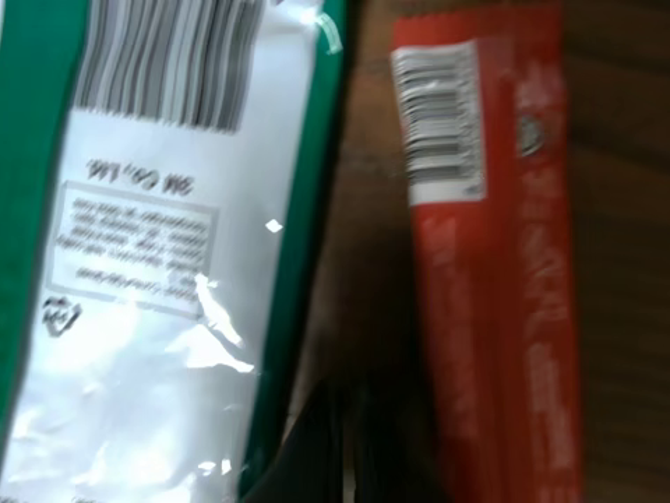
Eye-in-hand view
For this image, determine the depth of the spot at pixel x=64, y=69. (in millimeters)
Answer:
Roughly 93 millimeters.
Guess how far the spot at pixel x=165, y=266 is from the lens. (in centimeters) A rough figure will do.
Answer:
Roughly 9 centimeters.
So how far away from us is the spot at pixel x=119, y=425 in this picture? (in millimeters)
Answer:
Roughly 91 millimeters.
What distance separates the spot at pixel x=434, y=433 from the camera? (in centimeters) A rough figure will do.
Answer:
Roughly 8 centimeters.
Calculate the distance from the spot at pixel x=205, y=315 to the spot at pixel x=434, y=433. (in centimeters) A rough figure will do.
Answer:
Roughly 5 centimeters.
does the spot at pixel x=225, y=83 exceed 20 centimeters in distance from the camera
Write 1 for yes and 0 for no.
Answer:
0
